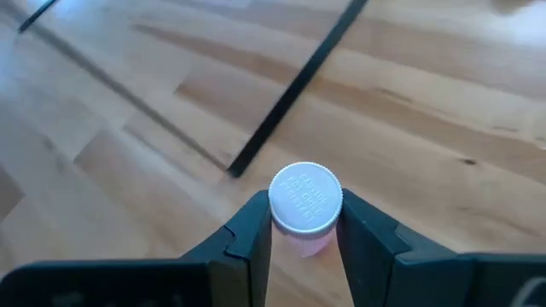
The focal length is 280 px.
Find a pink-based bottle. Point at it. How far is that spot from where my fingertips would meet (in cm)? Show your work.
Where the fingertips would meet: at (305, 200), depth ≈ 10.9 cm
Pink-based bottle: at (305, 193), depth ≈ 9.5 cm
Forward = object depth - fingertip depth = 9.5 - 10.9 = -1.4 cm
Right of the fingertips ≈ -0.1 cm
Down from the fingertips ≈ -0.5 cm
Total distance = √(forward² + right² + down²) = √((-1.4)² + (-0.1)² + (-0.5)²) = 1.5 cm
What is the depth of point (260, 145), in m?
0.187
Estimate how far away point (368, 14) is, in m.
0.208
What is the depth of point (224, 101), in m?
0.213
